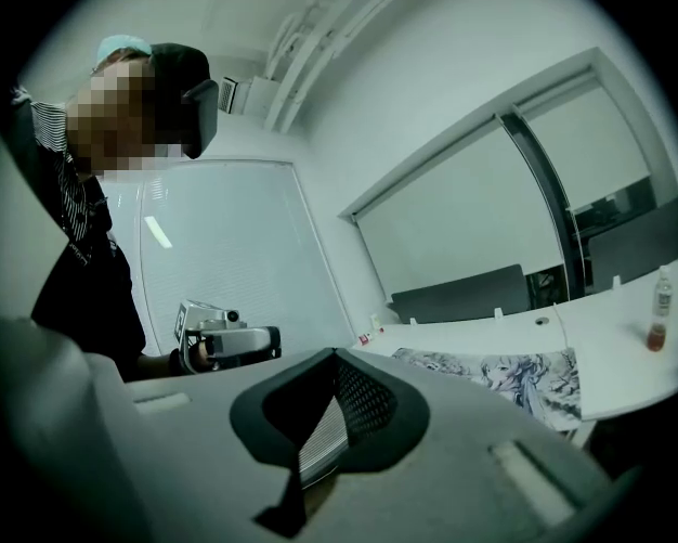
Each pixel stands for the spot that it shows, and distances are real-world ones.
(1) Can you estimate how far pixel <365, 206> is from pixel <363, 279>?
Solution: Roughly 62.2 cm
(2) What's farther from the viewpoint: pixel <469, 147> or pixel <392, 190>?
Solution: Pixel <392, 190>
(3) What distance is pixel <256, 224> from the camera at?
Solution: Roughly 97.8 cm
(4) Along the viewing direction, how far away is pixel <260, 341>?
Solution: Roughly 14.2 cm
